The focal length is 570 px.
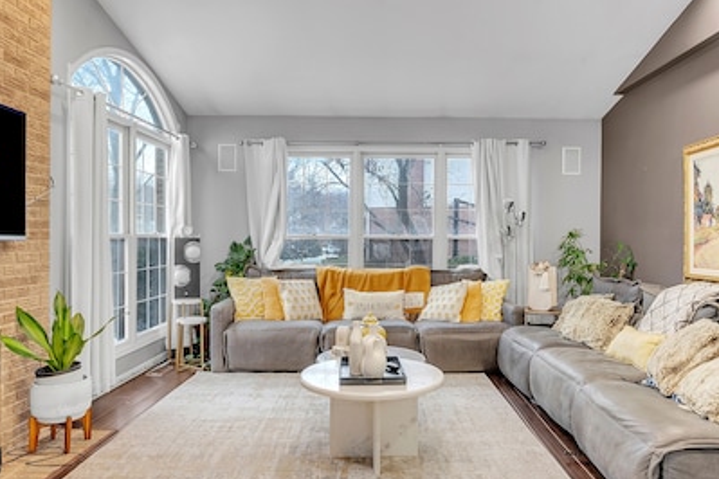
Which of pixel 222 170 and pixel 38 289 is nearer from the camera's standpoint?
pixel 38 289

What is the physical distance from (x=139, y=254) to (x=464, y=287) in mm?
2885

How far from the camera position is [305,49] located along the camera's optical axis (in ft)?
15.6

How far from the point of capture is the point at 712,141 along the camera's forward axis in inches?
147

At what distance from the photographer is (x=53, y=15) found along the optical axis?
3.68 meters

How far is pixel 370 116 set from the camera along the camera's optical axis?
584 cm

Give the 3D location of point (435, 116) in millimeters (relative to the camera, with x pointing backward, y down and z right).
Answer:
(-5813, -1265, 782)

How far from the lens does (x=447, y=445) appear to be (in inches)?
124

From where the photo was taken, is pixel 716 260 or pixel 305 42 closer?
pixel 716 260

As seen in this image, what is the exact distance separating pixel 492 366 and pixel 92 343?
3.08 m

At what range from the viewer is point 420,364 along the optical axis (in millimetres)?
3371

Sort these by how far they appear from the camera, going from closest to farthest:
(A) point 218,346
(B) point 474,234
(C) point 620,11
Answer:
(C) point 620,11
(A) point 218,346
(B) point 474,234

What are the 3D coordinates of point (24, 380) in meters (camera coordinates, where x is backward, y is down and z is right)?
(-3.29, 0.79, -1.87)

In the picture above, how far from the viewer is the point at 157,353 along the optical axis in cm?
534

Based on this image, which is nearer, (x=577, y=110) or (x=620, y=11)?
(x=620, y=11)

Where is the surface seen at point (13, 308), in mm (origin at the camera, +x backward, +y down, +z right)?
(-3209, 378, -1879)

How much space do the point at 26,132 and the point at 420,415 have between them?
284 cm

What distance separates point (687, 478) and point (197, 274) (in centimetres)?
427

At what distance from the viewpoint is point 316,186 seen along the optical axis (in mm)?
5948

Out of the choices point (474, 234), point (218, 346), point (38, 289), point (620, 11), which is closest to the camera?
point (38, 289)

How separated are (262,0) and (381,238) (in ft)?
8.64

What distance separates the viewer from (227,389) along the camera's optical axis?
4358 mm

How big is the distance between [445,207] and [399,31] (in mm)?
1996
